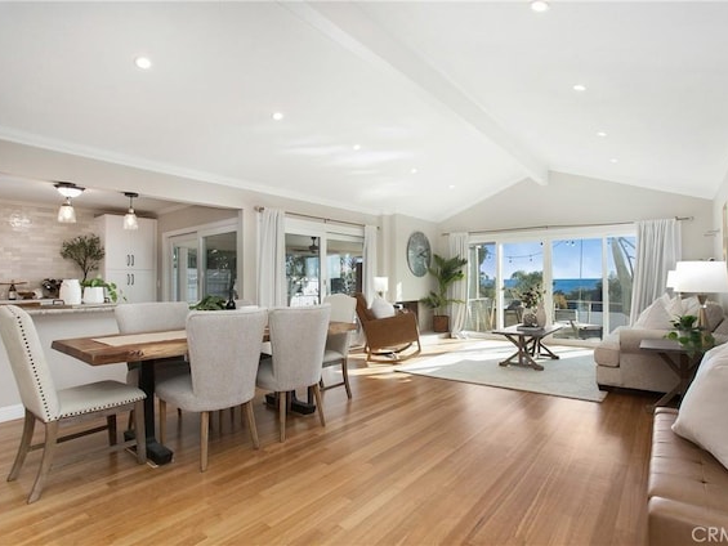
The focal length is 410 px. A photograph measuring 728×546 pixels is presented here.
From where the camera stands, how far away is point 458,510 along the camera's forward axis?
2109 mm

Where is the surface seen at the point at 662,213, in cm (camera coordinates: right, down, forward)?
(476, -95, 645)

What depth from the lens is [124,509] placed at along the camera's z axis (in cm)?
216

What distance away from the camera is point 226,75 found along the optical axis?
3395 millimetres

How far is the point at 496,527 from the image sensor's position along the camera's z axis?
6.43 ft

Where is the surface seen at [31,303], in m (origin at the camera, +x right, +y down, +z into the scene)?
(-4.00, 0.37, 5.03)

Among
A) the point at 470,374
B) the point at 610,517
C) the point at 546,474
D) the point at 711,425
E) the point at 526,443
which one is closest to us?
the point at 711,425

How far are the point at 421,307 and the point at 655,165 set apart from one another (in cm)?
464

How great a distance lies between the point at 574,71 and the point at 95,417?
418 cm

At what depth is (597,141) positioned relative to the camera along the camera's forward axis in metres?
5.07

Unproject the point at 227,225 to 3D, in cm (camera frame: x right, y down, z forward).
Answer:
(-191, -66, 580)

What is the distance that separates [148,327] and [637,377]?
15.3ft

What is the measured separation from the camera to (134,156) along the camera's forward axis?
4.30 meters

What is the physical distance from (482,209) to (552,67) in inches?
202

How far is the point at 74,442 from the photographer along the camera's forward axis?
120 inches

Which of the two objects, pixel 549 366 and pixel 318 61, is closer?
pixel 318 61

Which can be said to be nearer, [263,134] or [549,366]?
[263,134]

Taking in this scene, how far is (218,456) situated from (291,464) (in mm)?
537

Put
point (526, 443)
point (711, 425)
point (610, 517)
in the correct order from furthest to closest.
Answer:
1. point (526, 443)
2. point (610, 517)
3. point (711, 425)

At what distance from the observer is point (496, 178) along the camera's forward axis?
24.8 feet

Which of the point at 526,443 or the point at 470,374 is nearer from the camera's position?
the point at 526,443

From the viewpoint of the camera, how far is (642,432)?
313 centimetres

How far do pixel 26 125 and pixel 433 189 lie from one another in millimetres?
5634
